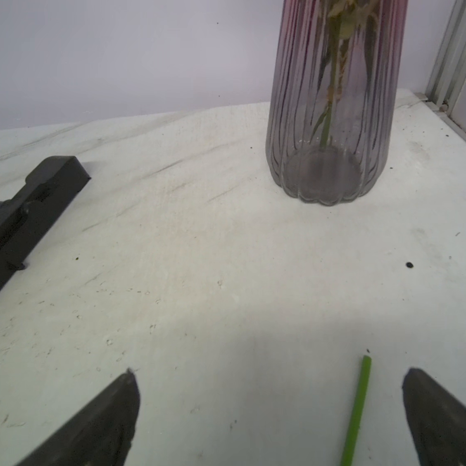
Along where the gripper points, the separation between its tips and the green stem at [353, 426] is 1.9 cm.
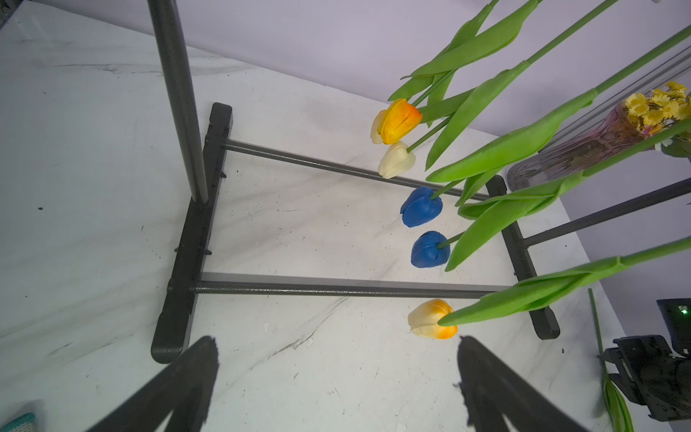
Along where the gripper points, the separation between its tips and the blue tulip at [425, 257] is 14.2 cm.
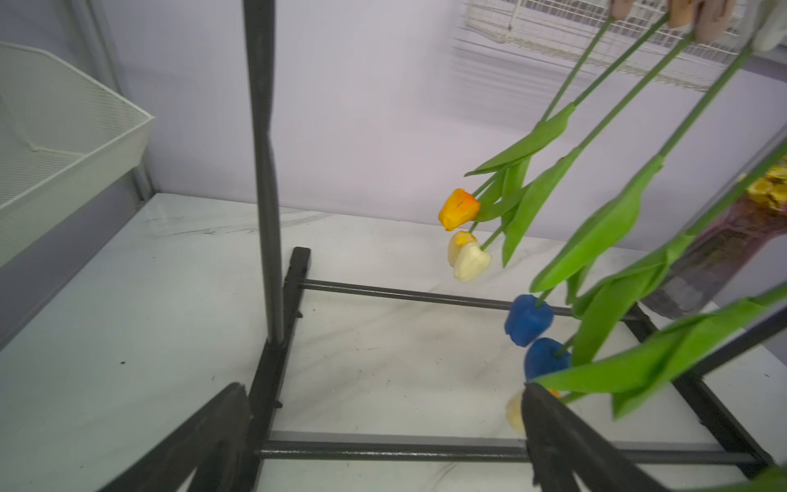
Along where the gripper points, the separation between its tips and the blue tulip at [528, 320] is 12.3 cm.
